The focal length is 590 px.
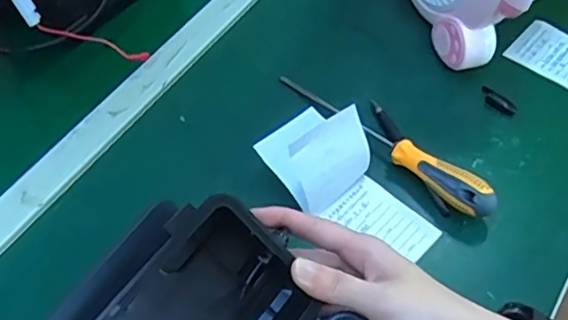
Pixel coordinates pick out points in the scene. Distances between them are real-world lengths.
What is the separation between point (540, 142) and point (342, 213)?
0.192 m

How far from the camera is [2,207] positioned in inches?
20.64

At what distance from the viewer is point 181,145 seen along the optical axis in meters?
0.566

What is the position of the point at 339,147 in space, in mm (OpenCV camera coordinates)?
(44, -10, 471)

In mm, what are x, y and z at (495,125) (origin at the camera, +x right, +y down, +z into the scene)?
(194, -31, 545)

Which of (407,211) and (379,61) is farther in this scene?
(379,61)

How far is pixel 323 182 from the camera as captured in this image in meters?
0.475

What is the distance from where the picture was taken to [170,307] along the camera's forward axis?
14.08 inches

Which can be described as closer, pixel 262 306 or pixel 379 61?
pixel 262 306

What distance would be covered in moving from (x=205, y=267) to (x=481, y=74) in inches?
13.82

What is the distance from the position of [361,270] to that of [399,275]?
0.090ft

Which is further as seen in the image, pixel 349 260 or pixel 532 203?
pixel 532 203

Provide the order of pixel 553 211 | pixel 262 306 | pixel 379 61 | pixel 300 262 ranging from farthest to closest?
pixel 379 61 > pixel 553 211 > pixel 262 306 > pixel 300 262

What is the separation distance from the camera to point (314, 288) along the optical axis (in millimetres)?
352

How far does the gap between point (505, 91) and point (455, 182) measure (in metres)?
0.142

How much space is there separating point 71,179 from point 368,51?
1.016ft

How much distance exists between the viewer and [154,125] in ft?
1.880

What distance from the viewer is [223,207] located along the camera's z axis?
341 mm

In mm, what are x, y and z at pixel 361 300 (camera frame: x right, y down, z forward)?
(45, 82, 348)

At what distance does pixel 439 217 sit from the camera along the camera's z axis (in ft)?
1.625

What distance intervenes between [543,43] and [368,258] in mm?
345

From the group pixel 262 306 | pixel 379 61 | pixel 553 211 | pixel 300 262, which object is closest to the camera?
pixel 300 262

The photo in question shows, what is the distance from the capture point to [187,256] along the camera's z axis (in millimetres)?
355
